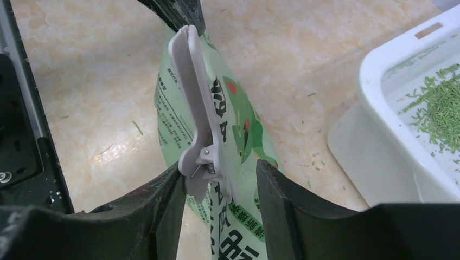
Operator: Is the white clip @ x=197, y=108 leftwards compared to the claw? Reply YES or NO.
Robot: YES
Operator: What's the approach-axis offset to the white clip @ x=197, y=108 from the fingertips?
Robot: Estimated 0.8 cm.
